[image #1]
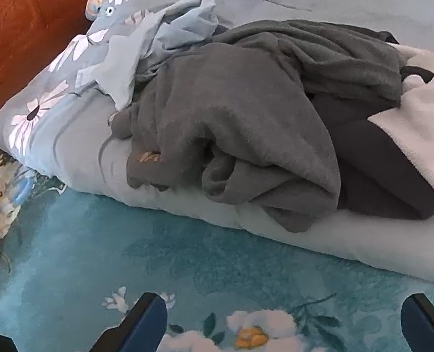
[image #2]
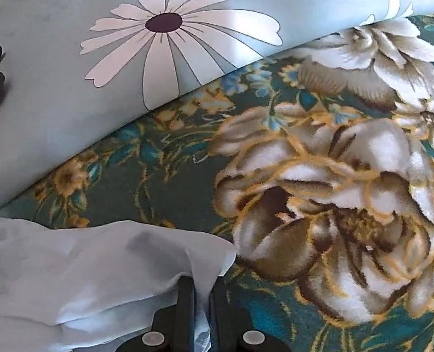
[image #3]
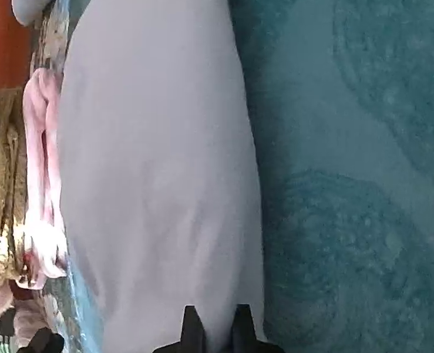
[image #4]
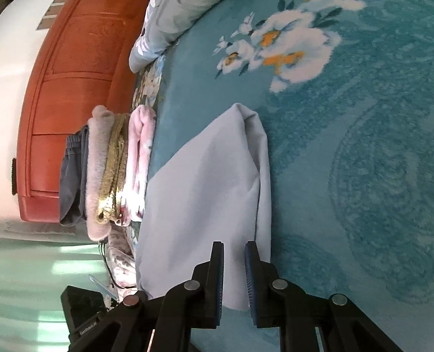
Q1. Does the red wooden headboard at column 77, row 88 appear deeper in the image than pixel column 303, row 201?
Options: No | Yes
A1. Yes

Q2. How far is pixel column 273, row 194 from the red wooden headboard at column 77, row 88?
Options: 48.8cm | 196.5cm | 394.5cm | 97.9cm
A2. 97.9cm

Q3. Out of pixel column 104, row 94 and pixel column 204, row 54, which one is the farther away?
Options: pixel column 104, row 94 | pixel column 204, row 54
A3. pixel column 104, row 94

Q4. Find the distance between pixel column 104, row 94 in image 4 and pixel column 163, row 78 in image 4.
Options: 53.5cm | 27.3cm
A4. 53.5cm

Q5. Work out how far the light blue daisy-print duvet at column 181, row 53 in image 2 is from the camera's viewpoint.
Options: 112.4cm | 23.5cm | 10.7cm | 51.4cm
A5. 23.5cm

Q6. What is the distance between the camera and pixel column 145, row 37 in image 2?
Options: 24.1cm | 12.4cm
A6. 24.1cm

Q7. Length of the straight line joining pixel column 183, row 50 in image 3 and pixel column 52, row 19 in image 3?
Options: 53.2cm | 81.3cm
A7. 53.2cm

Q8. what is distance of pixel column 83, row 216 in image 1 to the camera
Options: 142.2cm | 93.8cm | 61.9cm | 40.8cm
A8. 40.8cm

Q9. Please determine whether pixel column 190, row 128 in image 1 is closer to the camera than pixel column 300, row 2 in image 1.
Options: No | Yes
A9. Yes

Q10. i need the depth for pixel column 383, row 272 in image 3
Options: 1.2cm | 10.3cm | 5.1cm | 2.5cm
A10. 10.3cm

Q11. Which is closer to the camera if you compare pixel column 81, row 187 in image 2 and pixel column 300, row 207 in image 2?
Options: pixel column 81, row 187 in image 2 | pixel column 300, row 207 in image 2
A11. pixel column 300, row 207 in image 2

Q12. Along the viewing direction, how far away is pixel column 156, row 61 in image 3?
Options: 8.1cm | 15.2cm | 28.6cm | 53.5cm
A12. 15.2cm

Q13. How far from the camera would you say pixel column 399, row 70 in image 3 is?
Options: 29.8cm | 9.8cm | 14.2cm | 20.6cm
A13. 9.8cm

